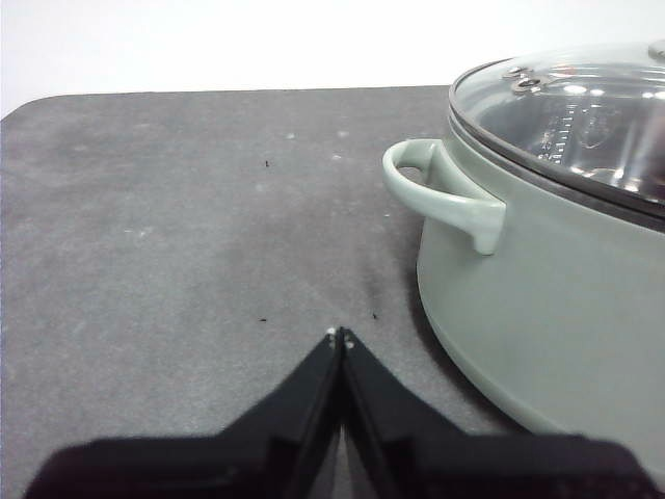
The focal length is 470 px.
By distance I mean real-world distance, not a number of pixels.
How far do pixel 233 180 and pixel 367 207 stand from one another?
143 millimetres

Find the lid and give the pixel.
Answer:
(582, 104)

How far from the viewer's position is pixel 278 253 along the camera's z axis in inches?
14.69

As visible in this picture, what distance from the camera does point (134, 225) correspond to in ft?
1.325

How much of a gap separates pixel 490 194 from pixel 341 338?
0.346 feet

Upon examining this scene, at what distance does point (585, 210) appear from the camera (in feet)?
0.538

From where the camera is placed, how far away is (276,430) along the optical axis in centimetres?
7.9

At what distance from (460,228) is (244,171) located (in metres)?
0.341

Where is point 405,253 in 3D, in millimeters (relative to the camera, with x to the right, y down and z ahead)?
(52, 2, 374)

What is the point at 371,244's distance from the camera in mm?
383

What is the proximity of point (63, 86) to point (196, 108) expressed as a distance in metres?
0.213

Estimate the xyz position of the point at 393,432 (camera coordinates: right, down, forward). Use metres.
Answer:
(0.009, 0.030, 0.078)

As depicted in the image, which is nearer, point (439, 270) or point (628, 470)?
point (628, 470)

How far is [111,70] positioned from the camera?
2.245ft

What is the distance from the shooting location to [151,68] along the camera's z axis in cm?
69.0

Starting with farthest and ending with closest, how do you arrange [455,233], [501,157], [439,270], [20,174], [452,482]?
[20,174], [439,270], [455,233], [501,157], [452,482]

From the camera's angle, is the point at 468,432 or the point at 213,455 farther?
the point at 468,432

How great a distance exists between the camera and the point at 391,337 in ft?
0.982
